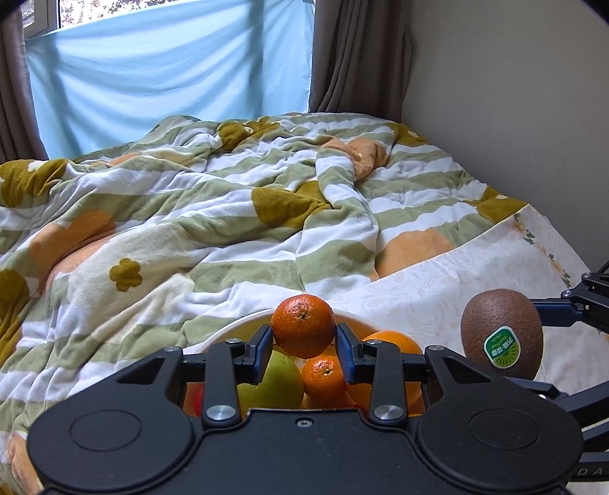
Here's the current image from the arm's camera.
Input: In this picture, how far from the camera is the bowl near x=232, y=329, in cm? Reply in plain English.
Output: About 20.1 cm from the camera.
Input: Compute the depth of the striped blanket near x=213, y=213 in camera coordinates. Measure in cm. Reply in plain English.
Output: Looks like 55.7 cm.
Input: how much further back is point x=215, y=35 compared to point x=188, y=240
Measure in cm. Reply in plain English.
Output: I'd say 32.8 cm.
Input: Tell me how far into the scene point x=197, y=257 sits, measured from the camera. Measure in cm. Reply in plain English.
Output: It's 52.2 cm away.
